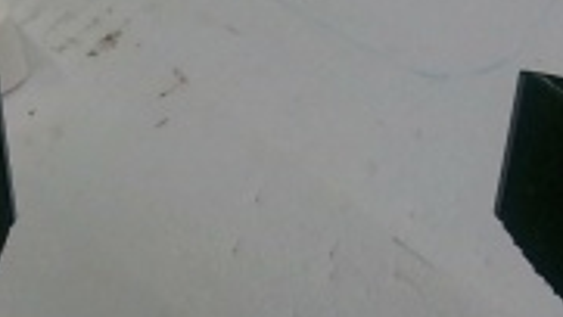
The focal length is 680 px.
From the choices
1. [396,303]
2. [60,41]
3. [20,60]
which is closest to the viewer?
[396,303]

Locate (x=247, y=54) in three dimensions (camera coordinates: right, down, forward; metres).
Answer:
(-0.013, -0.038, 0.244)

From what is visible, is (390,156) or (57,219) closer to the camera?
(57,219)

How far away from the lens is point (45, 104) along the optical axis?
0.729ft

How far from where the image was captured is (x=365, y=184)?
0.705 feet

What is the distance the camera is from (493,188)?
219mm

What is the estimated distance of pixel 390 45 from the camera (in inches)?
9.98

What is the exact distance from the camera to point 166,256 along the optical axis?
0.193m

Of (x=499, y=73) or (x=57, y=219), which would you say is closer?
(x=57, y=219)

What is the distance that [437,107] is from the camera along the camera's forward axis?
0.778ft

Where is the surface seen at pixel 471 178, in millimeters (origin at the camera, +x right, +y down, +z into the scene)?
(59, 6, 220)

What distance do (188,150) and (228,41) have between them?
0.052 metres

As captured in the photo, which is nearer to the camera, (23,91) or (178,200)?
(178,200)

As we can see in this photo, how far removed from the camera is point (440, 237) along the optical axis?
0.206m

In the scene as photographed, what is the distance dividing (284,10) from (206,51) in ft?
0.121

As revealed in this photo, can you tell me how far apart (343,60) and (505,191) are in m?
0.137

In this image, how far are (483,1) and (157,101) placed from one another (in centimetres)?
13.5

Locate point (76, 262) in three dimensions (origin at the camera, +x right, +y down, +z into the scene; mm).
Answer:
(-59, 30, 189)

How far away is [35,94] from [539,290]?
16.8 cm

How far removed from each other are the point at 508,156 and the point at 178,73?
145mm

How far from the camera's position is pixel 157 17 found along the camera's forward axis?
9.94 inches

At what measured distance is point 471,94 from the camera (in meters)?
0.242

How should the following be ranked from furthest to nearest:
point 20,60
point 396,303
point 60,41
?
point 60,41 > point 20,60 > point 396,303
